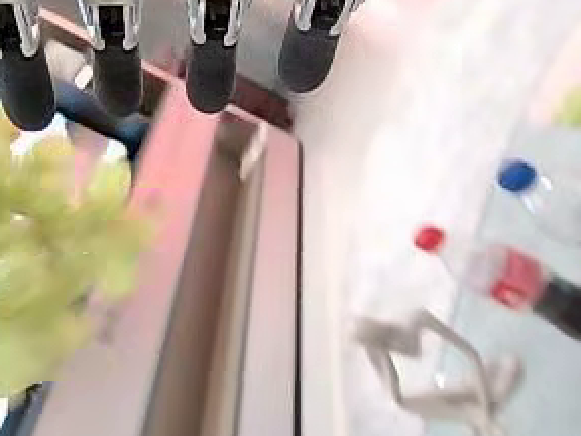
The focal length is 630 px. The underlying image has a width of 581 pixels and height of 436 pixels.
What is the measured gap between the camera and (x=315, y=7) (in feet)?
0.538

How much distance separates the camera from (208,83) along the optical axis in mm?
183

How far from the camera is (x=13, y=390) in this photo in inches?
5.48

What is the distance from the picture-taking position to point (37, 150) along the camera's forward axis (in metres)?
0.162

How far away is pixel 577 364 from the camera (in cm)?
73.7

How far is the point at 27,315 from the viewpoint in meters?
0.141

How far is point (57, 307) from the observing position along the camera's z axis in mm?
147

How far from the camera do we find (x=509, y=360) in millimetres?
802

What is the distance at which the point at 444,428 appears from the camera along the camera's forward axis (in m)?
0.866
